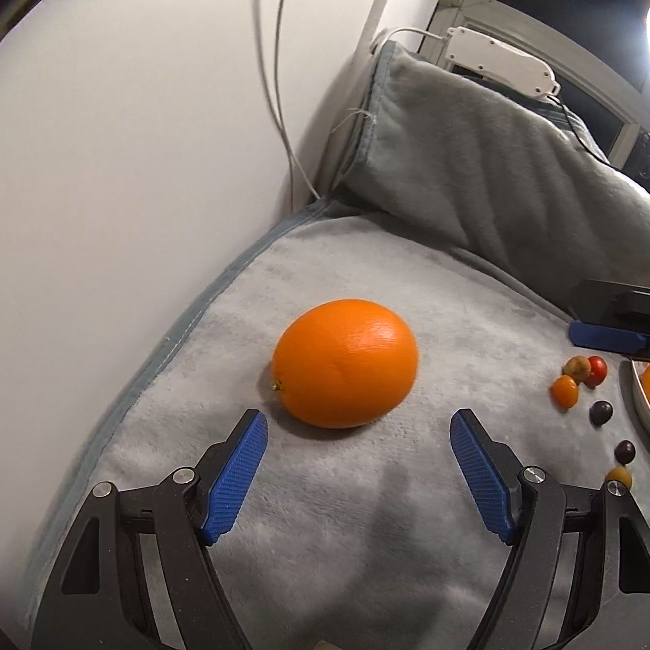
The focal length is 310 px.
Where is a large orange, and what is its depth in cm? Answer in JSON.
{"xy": [344, 366], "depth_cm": 12.8}
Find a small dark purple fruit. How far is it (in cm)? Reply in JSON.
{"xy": [602, 409], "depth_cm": 21.1}
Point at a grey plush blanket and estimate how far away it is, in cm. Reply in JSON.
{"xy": [358, 542], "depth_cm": 11.5}
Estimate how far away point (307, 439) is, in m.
0.146
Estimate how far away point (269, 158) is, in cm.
20.4
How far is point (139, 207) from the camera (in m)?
0.103
